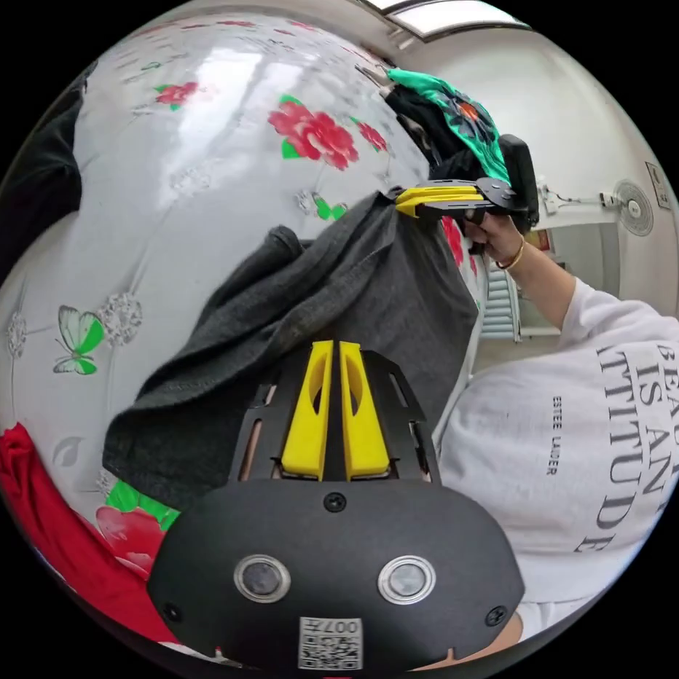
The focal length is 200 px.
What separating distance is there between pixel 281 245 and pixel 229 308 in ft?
0.197

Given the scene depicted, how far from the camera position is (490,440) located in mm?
255

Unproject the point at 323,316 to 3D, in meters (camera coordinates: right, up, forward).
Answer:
(-0.014, 0.019, 0.171)

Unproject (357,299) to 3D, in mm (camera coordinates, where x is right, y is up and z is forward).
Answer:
(18, 40, 204)

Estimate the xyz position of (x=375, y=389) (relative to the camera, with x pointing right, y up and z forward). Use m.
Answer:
(0.016, -0.022, 0.089)

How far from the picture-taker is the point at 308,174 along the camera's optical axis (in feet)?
0.608

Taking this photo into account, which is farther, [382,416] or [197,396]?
[197,396]

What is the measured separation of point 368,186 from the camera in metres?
0.248

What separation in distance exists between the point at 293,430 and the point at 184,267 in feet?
0.437

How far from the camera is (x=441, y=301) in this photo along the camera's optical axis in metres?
0.326

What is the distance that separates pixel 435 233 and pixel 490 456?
1.287ft

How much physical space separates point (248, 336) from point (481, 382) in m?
0.450

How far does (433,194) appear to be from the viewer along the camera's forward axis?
216mm

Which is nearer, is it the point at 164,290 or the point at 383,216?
the point at 164,290

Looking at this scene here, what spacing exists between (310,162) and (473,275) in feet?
1.897

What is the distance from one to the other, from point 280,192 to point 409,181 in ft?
1.056

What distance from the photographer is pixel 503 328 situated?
6.349 ft

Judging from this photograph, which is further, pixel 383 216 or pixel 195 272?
pixel 383 216

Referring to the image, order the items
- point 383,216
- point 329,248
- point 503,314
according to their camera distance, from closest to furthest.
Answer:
point 329,248, point 383,216, point 503,314

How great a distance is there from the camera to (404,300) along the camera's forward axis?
25.9 centimetres

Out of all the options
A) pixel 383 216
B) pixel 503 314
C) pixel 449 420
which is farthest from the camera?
pixel 503 314

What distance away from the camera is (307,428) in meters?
0.072

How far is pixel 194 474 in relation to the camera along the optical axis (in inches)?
3.80
